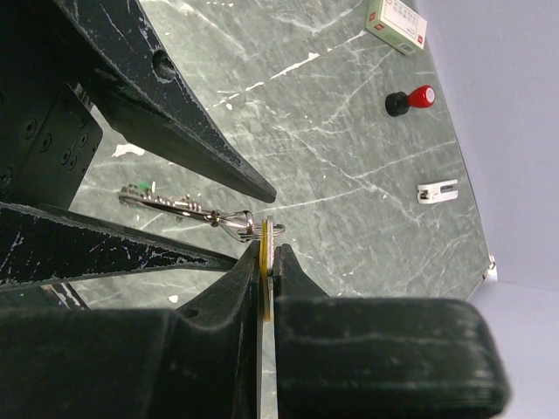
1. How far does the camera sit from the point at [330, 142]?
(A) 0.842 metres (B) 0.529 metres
B
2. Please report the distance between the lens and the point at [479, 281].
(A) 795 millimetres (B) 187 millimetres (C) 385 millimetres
A
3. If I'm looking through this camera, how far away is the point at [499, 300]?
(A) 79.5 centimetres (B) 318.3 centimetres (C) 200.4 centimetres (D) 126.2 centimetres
A
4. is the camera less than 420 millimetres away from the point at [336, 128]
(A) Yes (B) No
B
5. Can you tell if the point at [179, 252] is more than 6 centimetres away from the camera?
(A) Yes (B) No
A
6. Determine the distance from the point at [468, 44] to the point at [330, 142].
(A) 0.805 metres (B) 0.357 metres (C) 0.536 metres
B
